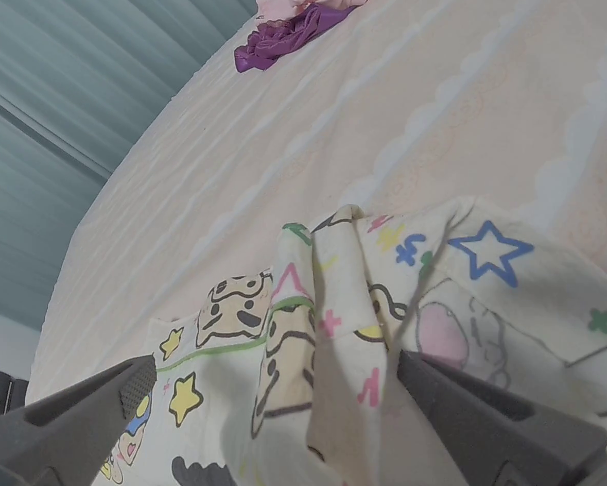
The depth at the point at column 135, row 121 is 120 centimetres.
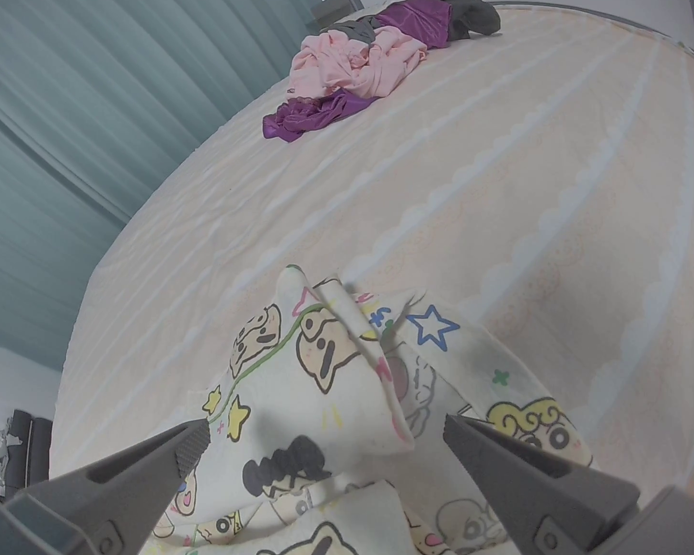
The depth at the point at column 520, row 342 is 11 centimetres.
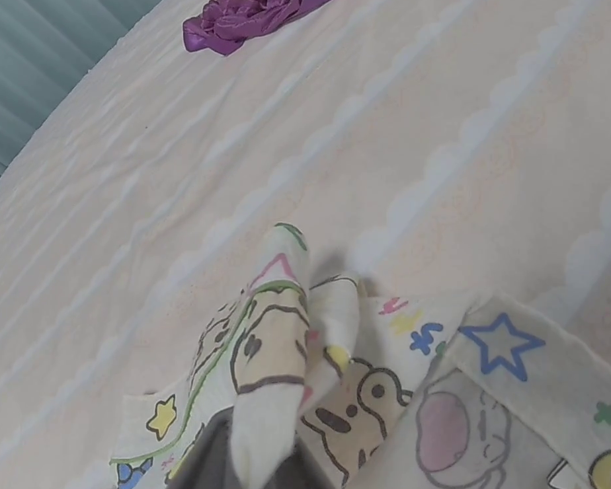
The depth at the point at column 97, row 378 is 19 centimetres.
